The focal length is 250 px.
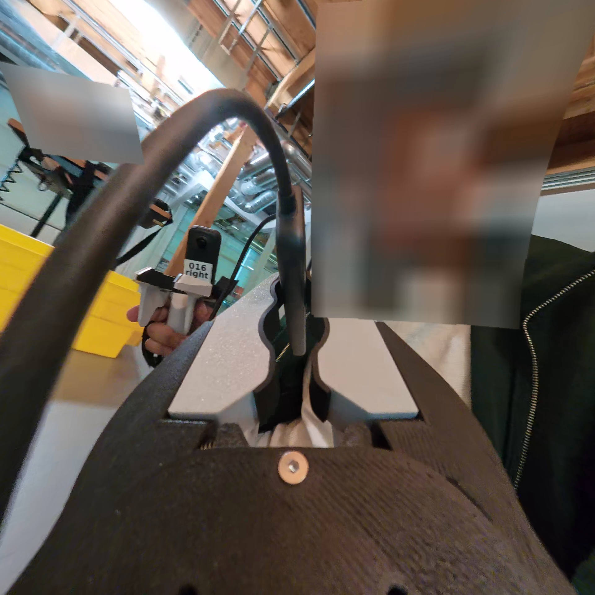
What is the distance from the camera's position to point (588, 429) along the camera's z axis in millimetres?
197

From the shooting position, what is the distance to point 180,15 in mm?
1982

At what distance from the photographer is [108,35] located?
2.876 m

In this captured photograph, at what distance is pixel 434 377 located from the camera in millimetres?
73

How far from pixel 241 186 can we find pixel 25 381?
462.8 centimetres

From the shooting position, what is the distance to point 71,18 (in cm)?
329.7

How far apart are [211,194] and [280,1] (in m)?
1.789

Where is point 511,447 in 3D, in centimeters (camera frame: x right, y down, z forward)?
(18.6, 13.0, 21.7)

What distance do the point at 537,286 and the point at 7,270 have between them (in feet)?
1.904

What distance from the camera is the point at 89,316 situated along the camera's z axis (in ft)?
1.082

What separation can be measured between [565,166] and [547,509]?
324.2 cm

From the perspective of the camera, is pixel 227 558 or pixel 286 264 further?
pixel 286 264

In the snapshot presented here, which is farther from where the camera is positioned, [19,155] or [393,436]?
[19,155]

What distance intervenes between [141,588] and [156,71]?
15.451 feet

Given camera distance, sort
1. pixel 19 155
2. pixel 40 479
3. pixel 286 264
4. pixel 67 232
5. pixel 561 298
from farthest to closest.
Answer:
pixel 19 155, pixel 561 298, pixel 40 479, pixel 286 264, pixel 67 232

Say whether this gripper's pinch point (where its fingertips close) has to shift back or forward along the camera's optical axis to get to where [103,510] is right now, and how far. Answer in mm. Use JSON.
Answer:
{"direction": "back", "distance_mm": 105}

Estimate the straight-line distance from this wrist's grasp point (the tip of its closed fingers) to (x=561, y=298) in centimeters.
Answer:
27.8

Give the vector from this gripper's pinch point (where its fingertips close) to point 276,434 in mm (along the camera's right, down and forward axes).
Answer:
(-31, 215, 212)

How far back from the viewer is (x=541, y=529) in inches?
7.45

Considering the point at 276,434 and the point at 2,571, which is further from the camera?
the point at 276,434

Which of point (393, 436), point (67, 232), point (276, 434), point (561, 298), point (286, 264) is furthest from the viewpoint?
point (276, 434)

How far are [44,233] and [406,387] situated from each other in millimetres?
5836

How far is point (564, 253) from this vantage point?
0.951 feet

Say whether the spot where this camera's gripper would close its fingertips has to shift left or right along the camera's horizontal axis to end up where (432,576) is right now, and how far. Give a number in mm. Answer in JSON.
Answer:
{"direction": "right", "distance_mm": 20}

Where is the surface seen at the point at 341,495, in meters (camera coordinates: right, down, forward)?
(0.008, 0.037, 0.046)

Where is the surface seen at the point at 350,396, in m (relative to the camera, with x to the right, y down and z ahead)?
(0.014, 0.027, 0.068)

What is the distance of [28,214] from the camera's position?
174.13 inches
